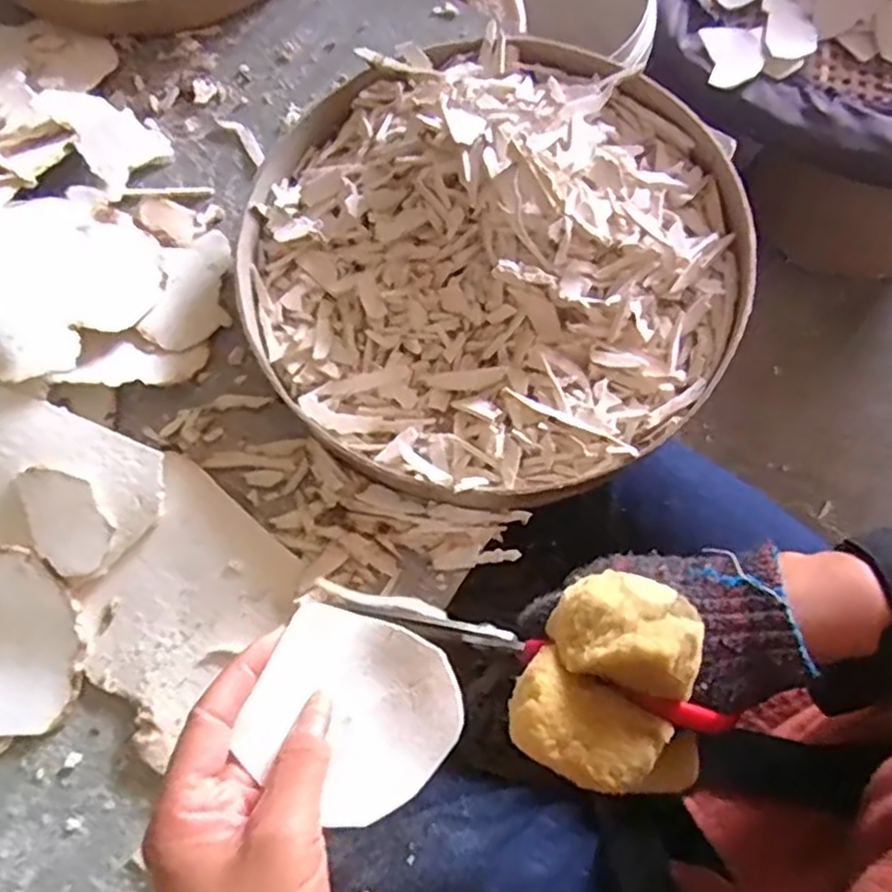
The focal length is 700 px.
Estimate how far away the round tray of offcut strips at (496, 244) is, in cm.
42.0
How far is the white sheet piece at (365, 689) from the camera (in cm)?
29.6
